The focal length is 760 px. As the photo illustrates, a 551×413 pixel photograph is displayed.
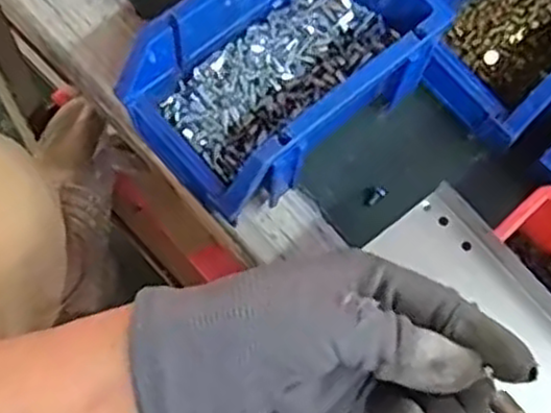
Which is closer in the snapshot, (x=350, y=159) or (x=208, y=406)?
(x=208, y=406)

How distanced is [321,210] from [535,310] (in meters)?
0.133

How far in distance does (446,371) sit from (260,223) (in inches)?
6.60

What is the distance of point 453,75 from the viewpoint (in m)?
0.434

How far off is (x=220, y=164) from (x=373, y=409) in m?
0.169

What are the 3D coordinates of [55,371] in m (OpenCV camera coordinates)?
(-0.088, 0.066, 0.301)

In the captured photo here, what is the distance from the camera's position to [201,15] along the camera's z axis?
41.1 cm

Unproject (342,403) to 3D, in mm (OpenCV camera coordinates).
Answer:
(29, 85, 325)

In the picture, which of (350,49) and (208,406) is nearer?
(208,406)

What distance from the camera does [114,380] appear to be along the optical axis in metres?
0.301

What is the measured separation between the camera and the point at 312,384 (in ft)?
1.006

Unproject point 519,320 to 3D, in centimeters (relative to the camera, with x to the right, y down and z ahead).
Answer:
(12.2, 5.7, 37.7)

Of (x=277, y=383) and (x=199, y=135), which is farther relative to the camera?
(x=199, y=135)

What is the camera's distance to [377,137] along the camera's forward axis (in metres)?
0.465

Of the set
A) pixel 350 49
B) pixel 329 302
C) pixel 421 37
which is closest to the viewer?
pixel 329 302

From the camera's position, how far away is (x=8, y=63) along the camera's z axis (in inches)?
33.65

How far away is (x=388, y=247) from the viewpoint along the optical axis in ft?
1.254

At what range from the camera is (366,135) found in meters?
0.465

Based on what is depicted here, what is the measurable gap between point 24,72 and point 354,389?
0.669 m

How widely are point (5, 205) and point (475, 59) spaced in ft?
0.971

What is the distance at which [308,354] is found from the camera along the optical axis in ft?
0.978

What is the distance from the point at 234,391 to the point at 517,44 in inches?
11.52

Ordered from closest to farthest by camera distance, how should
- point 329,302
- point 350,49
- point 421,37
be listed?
point 329,302 < point 421,37 < point 350,49
